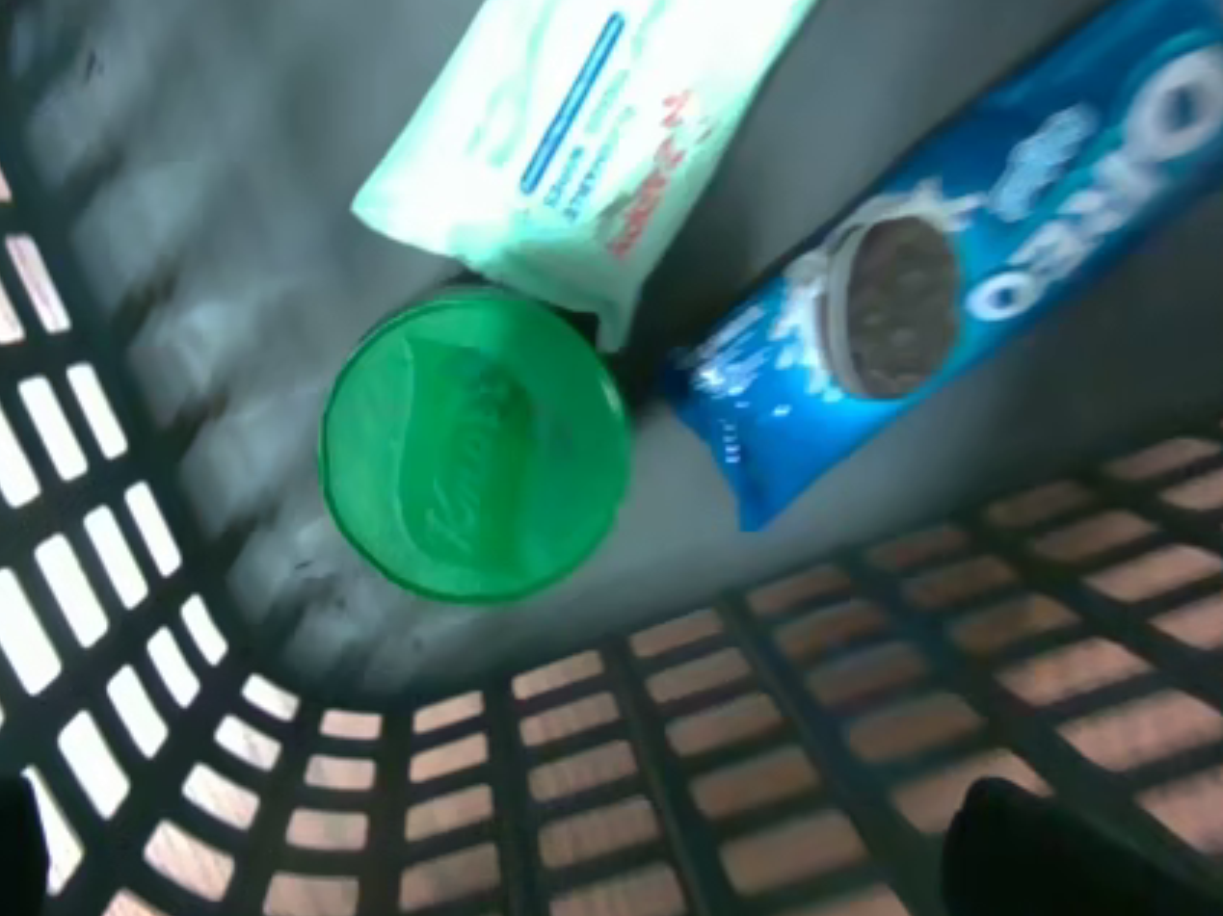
Query: How broad is the green lid at pixel column 475, row 420? (Unit: centimeters) A rough figure will do.
Result: I'd estimate 6 cm.
Query: Estimate the distance between the camera and the green lid at pixel column 475, row 420. (Unit: centimeters) A rough figure will do.
Result: Its depth is about 19 cm.
Query: How far is the blue packet from me, looking through this camera? (Unit: centimeters) A rough figure will do.
Result: 24 cm from the camera.
